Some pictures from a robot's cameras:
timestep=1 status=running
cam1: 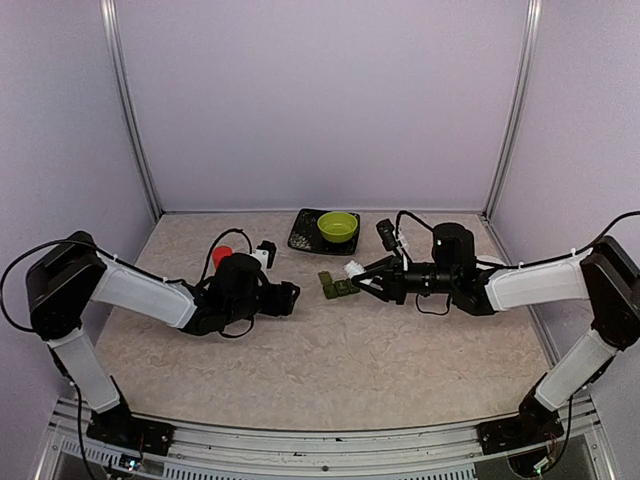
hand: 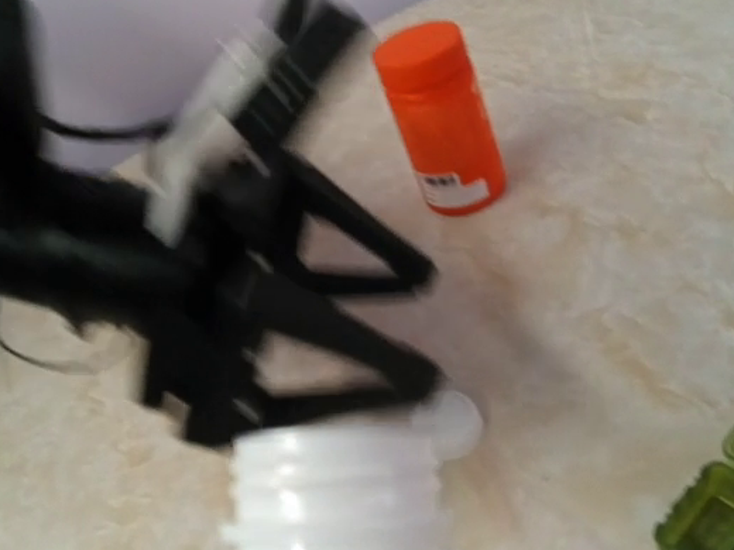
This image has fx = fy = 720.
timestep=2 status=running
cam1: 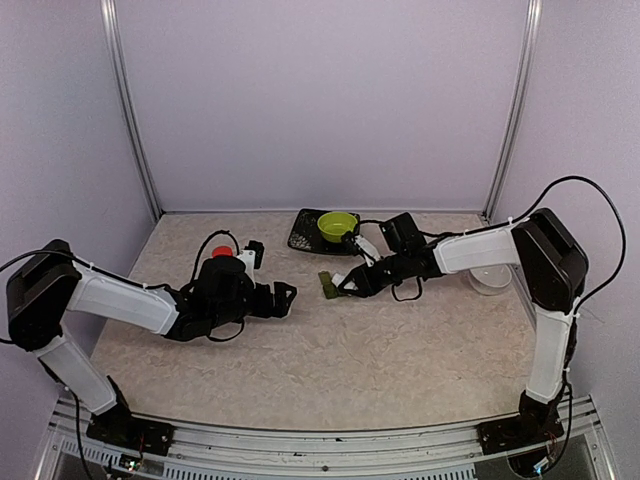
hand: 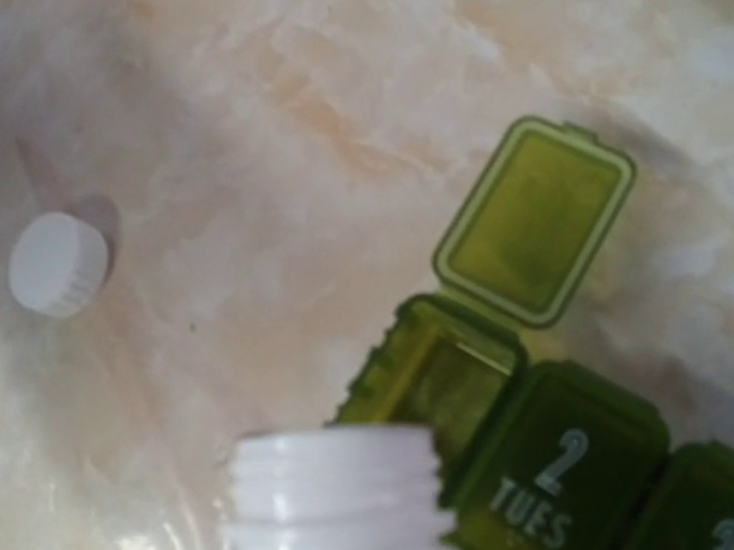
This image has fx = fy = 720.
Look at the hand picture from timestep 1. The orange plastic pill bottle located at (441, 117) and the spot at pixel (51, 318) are 32.9cm apart.
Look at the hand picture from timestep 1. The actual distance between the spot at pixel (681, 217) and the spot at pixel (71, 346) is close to 39.9cm.
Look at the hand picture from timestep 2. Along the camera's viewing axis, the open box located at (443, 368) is 15.7cm out.
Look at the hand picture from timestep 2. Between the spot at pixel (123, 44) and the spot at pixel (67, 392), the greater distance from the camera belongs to the spot at pixel (123, 44).
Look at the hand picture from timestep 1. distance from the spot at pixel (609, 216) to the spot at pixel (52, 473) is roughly 35.0cm
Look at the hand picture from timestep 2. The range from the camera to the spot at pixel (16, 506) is 18.7cm.
